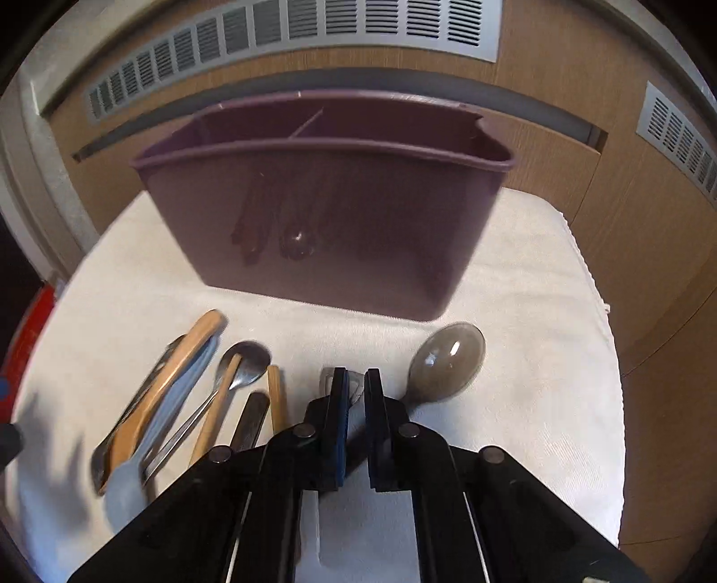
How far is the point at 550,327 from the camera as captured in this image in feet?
0.48

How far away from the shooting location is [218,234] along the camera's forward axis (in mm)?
131

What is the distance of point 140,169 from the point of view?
0.10m

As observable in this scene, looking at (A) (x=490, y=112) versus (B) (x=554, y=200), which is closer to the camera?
(A) (x=490, y=112)

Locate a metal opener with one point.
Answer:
[354,388]

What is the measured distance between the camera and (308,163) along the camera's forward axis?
89 millimetres

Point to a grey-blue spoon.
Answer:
(128,490)

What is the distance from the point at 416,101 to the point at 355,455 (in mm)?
186

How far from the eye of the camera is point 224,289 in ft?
0.58

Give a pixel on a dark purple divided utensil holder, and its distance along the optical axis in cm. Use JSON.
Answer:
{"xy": [332, 215], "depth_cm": 10.8}

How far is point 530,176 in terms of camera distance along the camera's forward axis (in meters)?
0.24

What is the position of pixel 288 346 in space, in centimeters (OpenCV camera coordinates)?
(-3.8, 2.3, 15.0)

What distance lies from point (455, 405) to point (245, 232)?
13.6cm

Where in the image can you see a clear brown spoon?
(448,359)

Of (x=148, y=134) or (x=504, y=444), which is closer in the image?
(x=504, y=444)

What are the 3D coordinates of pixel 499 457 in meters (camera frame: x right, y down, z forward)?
(0.040, 0.043, 0.062)

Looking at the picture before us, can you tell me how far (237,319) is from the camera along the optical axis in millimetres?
161

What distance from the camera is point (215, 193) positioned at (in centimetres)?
10.7

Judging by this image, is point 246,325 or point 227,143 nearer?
point 227,143

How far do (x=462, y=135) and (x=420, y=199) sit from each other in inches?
2.90

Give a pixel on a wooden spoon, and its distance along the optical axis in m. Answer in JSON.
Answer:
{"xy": [179, 363], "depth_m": 0.133}

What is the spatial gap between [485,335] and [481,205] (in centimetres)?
8.5
